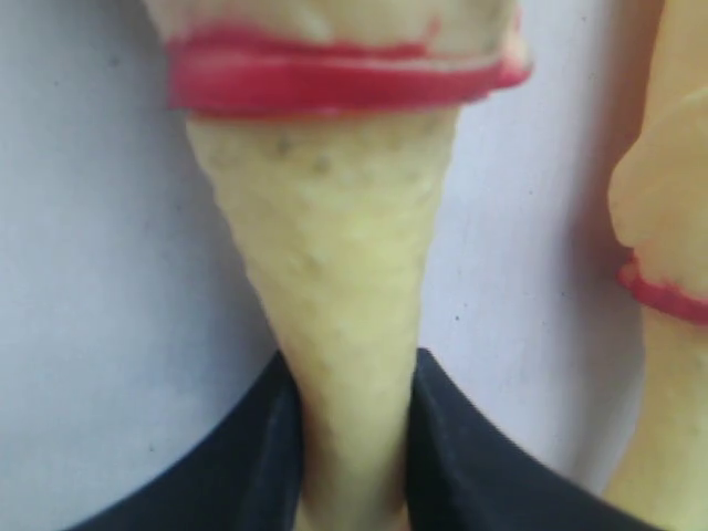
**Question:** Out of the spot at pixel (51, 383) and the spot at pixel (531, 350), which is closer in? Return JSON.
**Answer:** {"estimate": "spot at pixel (51, 383)"}

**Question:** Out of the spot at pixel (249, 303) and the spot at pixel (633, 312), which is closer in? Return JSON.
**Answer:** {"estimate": "spot at pixel (249, 303)"}

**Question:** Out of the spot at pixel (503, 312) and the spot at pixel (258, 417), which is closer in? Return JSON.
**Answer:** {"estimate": "spot at pixel (258, 417)"}

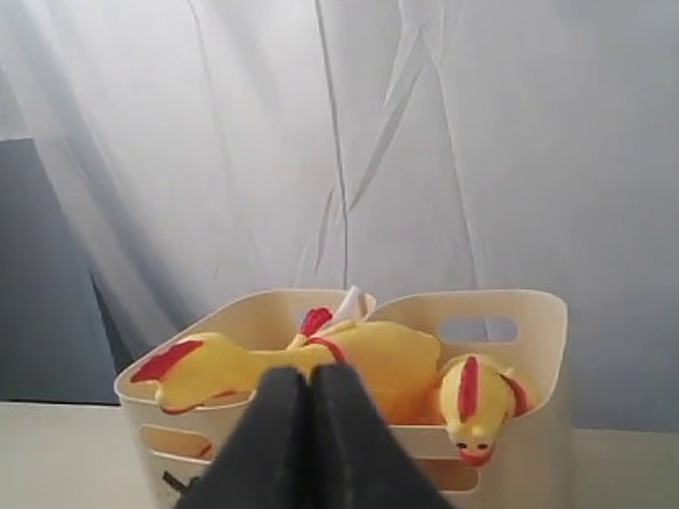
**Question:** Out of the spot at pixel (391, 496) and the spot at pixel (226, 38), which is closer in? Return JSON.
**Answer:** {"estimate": "spot at pixel (391, 496)"}

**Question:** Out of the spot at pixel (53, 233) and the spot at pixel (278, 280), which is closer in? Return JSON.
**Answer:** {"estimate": "spot at pixel (278, 280)"}

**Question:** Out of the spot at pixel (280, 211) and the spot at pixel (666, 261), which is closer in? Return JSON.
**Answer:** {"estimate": "spot at pixel (666, 261)"}

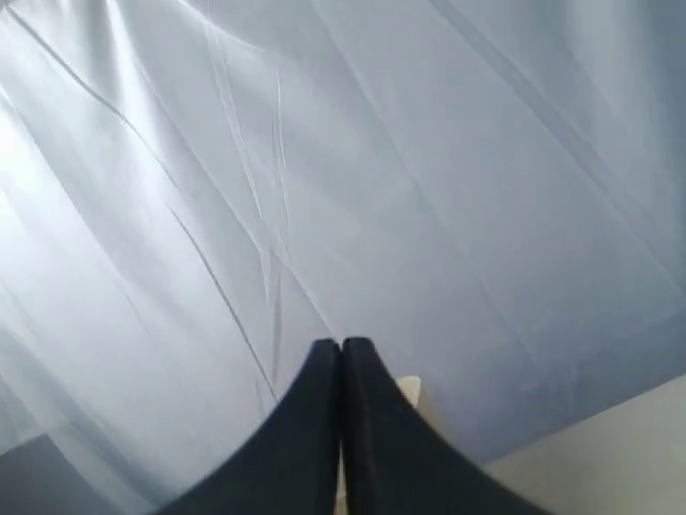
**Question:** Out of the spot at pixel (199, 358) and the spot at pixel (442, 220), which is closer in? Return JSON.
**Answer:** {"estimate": "spot at pixel (442, 220)"}

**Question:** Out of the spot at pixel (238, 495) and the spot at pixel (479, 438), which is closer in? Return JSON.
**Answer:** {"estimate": "spot at pixel (238, 495)"}

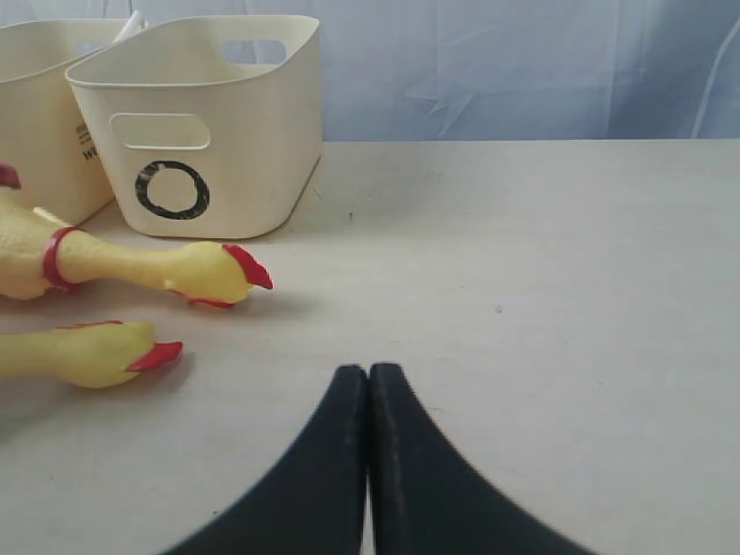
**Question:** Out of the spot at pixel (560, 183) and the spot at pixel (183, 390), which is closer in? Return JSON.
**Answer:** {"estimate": "spot at pixel (183, 390)"}

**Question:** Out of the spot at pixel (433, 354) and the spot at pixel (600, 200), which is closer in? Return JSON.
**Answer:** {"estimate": "spot at pixel (433, 354)"}

